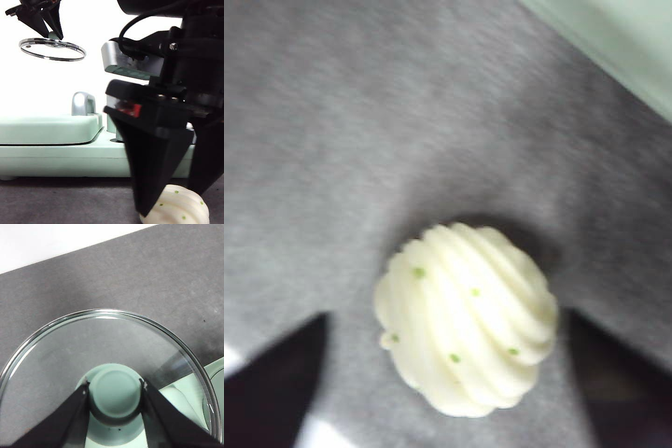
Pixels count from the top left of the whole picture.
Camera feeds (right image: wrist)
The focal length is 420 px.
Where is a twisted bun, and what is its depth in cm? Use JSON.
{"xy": [465, 317], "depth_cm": 11.3}
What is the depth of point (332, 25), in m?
0.14
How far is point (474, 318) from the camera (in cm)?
11.3
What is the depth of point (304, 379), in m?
0.10
